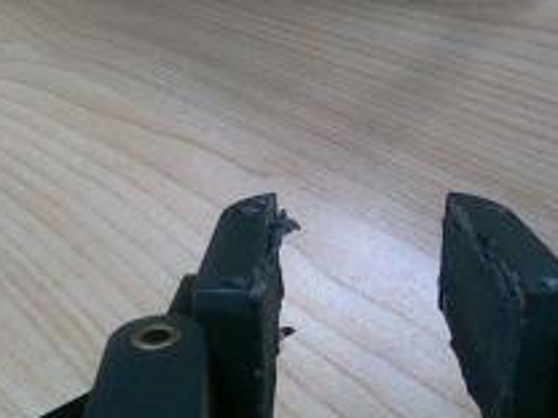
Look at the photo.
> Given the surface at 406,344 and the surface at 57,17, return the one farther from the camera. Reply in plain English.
The surface at 57,17 is the more distant one.
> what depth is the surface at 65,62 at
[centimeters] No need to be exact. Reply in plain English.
I'd estimate 25 centimetres.
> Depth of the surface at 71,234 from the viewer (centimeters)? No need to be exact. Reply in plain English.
I'd estimate 20 centimetres.
